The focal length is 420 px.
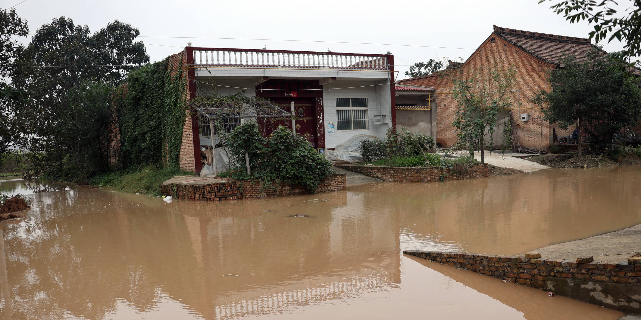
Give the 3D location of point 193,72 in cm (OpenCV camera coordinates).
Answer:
(-424, -294, 1407)

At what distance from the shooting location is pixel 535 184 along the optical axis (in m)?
12.8

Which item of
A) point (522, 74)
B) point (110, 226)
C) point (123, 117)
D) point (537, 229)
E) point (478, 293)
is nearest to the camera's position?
point (478, 293)

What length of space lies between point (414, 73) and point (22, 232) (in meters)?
40.5

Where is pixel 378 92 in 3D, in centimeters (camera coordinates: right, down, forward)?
(258, -301, 1872)

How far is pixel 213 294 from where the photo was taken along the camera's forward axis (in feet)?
15.6

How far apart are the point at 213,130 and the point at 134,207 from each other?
3696mm

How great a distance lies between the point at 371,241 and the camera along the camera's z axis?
688 cm

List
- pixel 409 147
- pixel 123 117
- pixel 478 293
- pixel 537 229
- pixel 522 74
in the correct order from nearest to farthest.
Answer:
pixel 478 293
pixel 537 229
pixel 409 147
pixel 123 117
pixel 522 74

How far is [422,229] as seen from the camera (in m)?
7.51

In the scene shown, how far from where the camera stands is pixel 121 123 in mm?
18406

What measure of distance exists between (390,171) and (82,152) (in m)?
13.8

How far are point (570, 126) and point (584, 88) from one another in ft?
18.7

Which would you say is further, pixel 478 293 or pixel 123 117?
pixel 123 117

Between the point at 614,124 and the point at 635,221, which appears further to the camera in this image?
the point at 614,124

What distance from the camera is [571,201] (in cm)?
954

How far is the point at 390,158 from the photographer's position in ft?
51.3

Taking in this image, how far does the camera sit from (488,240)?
21.4ft

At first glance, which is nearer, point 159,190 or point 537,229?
point 537,229

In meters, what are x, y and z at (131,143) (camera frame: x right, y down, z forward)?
(-7.75, -0.67, 17.25)

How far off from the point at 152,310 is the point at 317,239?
3202 millimetres

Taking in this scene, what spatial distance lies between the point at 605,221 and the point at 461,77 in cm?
1799

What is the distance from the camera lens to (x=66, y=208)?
39.3 ft
